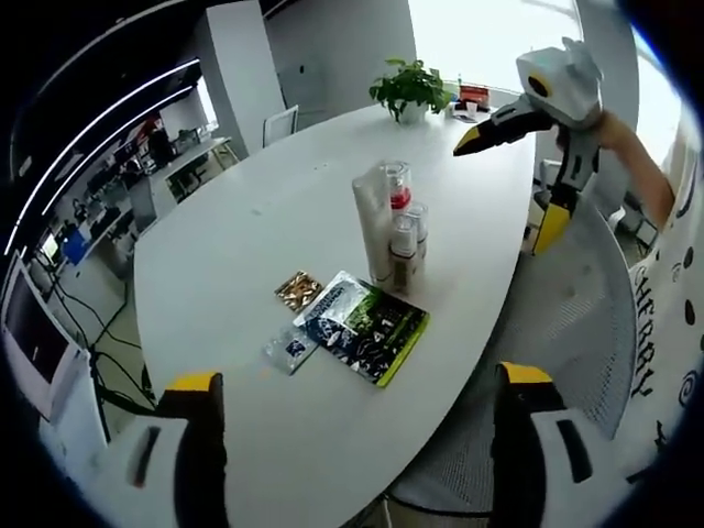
**Question:** How distant is the gold sachet near (298, 290) from the black-green packet near (369, 325) (centimetres)?
**Answer:** 13.2

**Question:** Can I get the width of the gold sachet (centimetres)?
**Answer:** 6.2

**Question:** how far the white tube near (372, 226) from the potted plant near (409, 88)
[centimetres]
**Answer:** 92.8

**Question:** closest to cam between the white table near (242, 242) and the white tube?
**Answer:** white tube

**Question:** The black-green packet and the potted plant: which is further from the camera?
**Answer:** potted plant

